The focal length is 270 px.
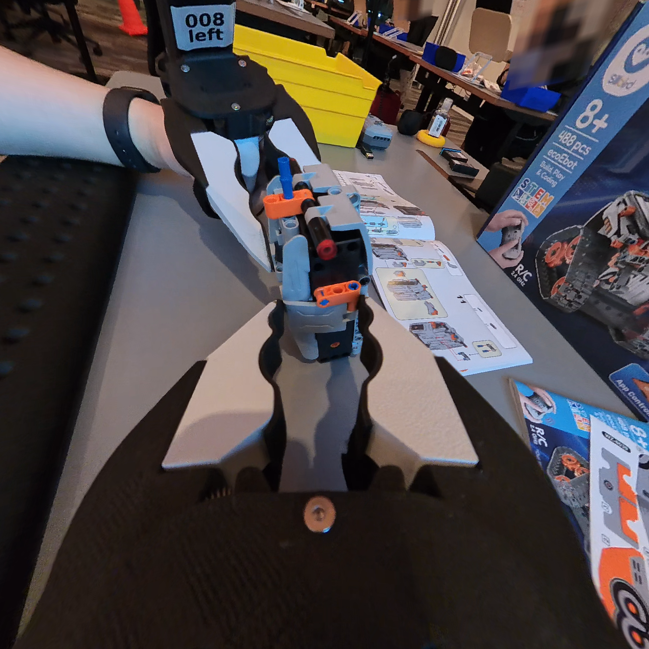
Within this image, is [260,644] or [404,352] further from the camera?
[404,352]

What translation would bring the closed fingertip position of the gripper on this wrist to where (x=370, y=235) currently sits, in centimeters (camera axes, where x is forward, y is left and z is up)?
(17.1, -5.6, 9.3)

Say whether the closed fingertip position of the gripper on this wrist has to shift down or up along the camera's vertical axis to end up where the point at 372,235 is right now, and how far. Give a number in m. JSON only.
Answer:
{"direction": "up", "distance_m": 0.093}

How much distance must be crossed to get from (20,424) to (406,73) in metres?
4.225

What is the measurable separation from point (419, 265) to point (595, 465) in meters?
0.217

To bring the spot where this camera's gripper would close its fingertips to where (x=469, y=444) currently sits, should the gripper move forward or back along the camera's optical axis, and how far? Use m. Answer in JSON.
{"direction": "back", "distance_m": 0.087}

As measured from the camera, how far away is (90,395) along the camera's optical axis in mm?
154

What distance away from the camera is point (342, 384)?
195 millimetres

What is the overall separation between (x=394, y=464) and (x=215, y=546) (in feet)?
0.138

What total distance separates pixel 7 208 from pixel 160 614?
292 mm

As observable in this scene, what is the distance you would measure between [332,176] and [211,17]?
0.453 feet

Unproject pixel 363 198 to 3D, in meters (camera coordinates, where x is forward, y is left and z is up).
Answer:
(0.370, -0.053, 0.171)

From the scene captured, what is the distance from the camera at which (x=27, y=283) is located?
166 mm

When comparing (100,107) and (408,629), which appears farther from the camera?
(100,107)

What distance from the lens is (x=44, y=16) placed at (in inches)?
95.76

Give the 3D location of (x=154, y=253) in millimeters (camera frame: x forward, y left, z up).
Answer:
(234, 146, 61)

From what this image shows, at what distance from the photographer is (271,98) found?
19.5 centimetres

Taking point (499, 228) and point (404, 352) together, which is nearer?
point (404, 352)

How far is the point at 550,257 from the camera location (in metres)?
0.294

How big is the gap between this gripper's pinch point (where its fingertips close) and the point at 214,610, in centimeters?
12.7

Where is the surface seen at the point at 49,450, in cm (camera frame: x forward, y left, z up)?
(12.7, 12.8, -5.9)

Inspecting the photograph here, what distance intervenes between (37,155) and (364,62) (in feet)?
11.014

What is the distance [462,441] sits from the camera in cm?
6.7

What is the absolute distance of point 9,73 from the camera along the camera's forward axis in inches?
8.31

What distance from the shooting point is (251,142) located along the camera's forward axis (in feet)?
0.685

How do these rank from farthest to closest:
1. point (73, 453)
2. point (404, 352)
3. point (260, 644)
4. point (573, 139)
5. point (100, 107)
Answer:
point (573, 139), point (100, 107), point (73, 453), point (404, 352), point (260, 644)

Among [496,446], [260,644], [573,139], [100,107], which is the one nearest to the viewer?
[260,644]
